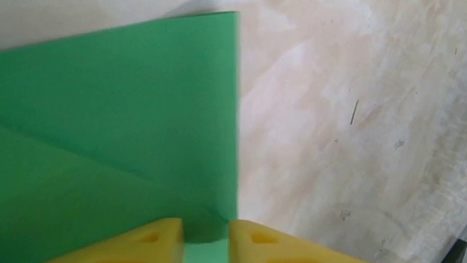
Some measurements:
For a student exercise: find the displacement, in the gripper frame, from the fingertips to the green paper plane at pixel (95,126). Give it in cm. 2.0 centimetres to the left, 3.8 centimetres up and 1.0 centimetres back.
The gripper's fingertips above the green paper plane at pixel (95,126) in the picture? No.
